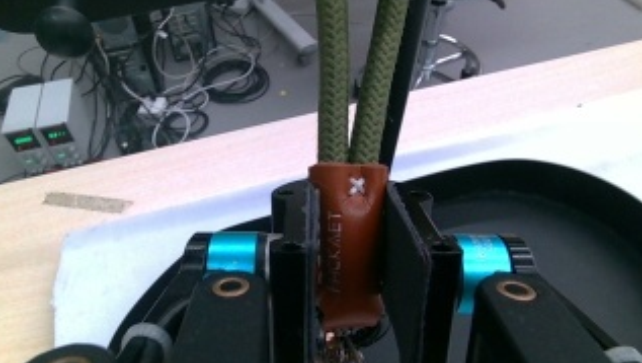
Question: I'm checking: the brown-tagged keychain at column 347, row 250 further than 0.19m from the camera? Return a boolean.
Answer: false

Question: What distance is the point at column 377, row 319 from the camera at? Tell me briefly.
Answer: 0.095m from the camera.

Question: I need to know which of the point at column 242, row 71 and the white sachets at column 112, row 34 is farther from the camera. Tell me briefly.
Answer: I don't see the white sachets anywhere in the frame.

